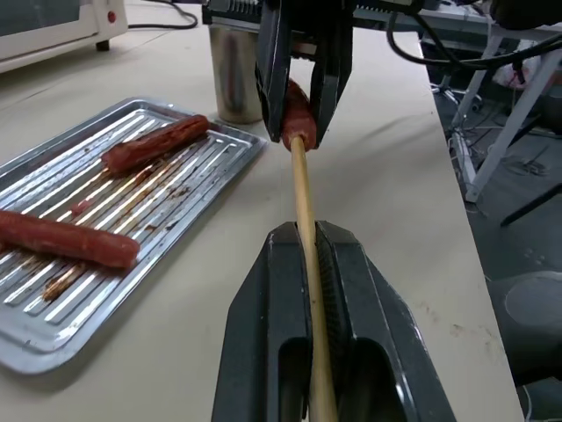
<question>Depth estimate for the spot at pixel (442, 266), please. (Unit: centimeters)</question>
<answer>The distance between the lens and the spot at pixel (442, 266) is 19.9 cm.</answer>
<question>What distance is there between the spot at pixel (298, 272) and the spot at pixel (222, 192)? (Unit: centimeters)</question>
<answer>The straight-line distance between the spot at pixel (298, 272) and the spot at pixel (222, 192) is 17.7 cm.</answer>
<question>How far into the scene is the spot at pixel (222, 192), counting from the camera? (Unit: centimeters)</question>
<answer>The camera's distance to the spot at pixel (222, 192) comes out to 24.0 cm.</answer>
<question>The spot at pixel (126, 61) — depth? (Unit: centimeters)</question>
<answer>Looking through the camera, the spot at pixel (126, 61) is about 45.0 cm away.</answer>
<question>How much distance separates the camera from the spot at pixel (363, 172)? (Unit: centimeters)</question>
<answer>The range from the camera to the spot at pixel (363, 172) is 27.3 cm.</answer>
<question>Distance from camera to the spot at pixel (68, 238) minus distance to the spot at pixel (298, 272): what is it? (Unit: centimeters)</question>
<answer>In this image, the spot at pixel (68, 238) is behind the spot at pixel (298, 272) by roughly 11.2 cm.</answer>
